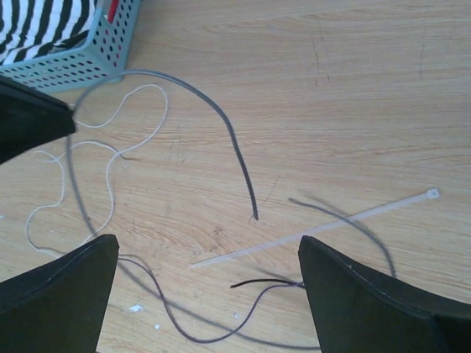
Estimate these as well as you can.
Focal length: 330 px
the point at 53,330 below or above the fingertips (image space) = below
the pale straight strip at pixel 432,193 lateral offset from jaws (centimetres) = right: 20
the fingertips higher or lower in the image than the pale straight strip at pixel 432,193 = lower
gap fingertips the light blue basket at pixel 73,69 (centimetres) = 43
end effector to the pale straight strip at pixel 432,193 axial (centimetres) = 11
